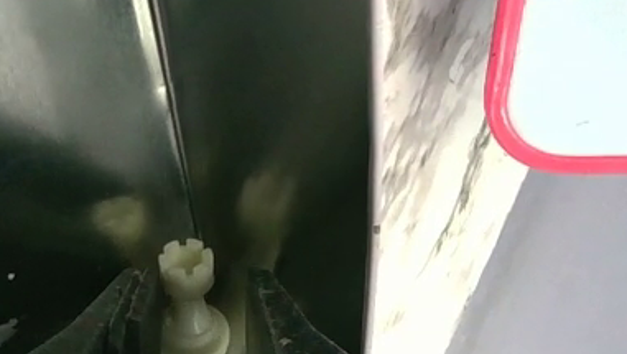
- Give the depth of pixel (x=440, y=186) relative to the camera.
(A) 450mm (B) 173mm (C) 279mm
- (C) 279mm
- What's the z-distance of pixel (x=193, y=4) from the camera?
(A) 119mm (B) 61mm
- (A) 119mm
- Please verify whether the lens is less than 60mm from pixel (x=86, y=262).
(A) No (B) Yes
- (A) No
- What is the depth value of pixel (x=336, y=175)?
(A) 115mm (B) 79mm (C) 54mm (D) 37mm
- (A) 115mm
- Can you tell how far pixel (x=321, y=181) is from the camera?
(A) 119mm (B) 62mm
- (A) 119mm
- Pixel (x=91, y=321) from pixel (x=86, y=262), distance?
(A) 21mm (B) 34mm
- (B) 34mm
